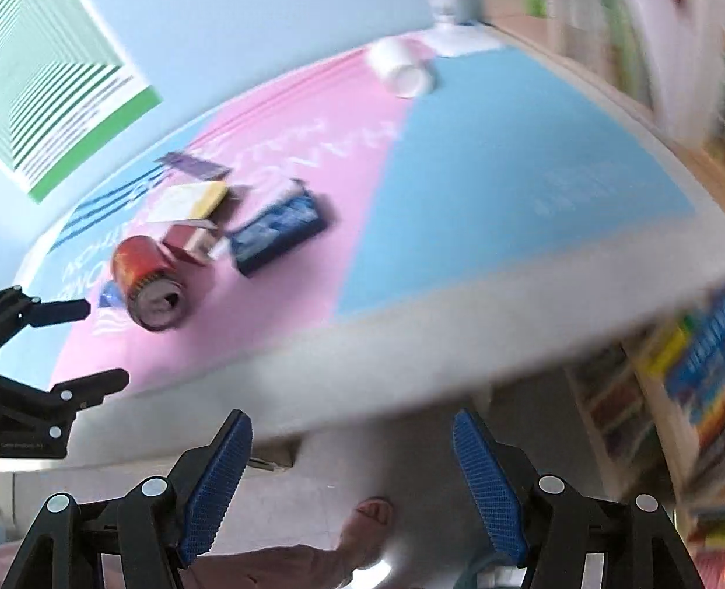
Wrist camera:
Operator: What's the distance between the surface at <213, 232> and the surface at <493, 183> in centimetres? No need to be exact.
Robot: 30 cm.
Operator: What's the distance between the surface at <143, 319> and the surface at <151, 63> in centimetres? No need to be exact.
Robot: 62 cm.
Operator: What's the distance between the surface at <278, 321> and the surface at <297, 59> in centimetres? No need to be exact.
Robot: 61 cm.
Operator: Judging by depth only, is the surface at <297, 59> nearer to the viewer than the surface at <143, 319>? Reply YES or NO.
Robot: NO.
